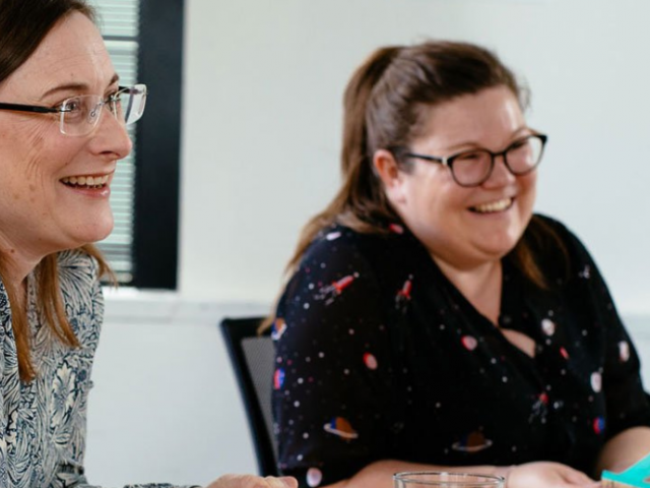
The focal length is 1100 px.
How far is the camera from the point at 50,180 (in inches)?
51.9

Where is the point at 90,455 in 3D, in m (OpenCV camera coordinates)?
(-0.60, 0.54, 2.82)

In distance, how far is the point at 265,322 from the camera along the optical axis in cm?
196

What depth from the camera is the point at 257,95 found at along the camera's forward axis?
2773mm

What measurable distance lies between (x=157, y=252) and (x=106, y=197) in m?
1.57

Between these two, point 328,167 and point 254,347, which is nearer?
point 254,347

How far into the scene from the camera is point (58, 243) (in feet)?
4.42

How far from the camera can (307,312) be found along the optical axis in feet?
5.81

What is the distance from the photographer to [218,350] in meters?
2.79

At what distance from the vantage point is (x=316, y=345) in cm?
173

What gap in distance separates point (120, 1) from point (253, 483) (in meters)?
1.97

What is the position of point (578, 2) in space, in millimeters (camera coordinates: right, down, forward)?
(640, -609, 2781)

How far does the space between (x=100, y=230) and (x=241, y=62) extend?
4.81 ft

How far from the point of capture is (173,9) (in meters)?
2.87

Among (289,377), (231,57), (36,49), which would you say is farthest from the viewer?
(231,57)

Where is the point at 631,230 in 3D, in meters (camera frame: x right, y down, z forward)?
(0.78, -0.03, 2.80)

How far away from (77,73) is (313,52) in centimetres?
149

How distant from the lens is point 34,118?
4.24ft

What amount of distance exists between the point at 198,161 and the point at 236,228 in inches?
7.6

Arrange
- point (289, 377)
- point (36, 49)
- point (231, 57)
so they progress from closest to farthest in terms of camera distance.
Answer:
1. point (36, 49)
2. point (289, 377)
3. point (231, 57)

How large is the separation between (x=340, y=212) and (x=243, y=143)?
82 centimetres

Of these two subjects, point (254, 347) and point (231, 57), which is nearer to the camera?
point (254, 347)

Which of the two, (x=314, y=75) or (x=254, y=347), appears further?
(x=314, y=75)
